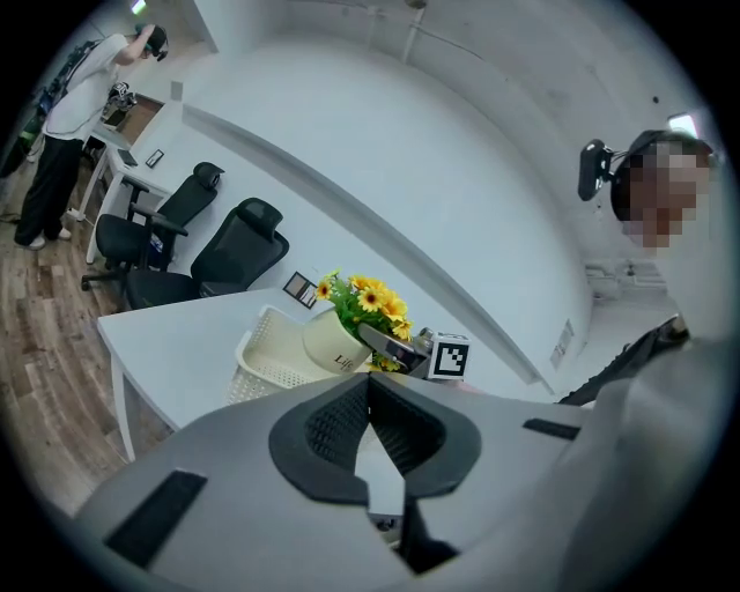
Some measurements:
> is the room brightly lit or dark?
brightly lit
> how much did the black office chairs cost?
can't tell from the photo
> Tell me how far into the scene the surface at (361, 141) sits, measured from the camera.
Maybe 925 millimetres.
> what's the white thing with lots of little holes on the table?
a plastic basket
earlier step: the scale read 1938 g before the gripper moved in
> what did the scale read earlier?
1938 g
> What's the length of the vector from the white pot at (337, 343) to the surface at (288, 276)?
961 millimetres or so.
